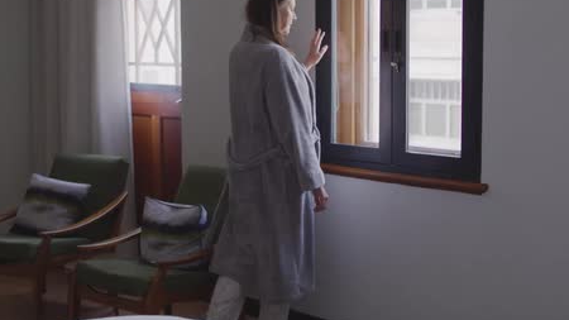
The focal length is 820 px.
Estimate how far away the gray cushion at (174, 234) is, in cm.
346.5
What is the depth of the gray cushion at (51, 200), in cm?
403.9
